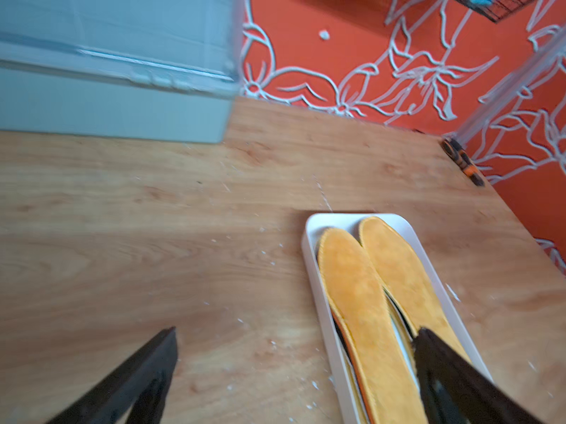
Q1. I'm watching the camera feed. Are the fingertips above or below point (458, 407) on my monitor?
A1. In the image, the fingertips are above point (458, 407).

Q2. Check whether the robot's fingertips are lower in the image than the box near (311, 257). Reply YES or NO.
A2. YES.

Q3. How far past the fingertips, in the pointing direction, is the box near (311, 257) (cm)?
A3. 17 cm along the approach axis.

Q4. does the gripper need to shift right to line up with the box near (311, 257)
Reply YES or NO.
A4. YES.

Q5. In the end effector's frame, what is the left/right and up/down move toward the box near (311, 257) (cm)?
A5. The gripper should go 2 cm to the right and 10 cm down.

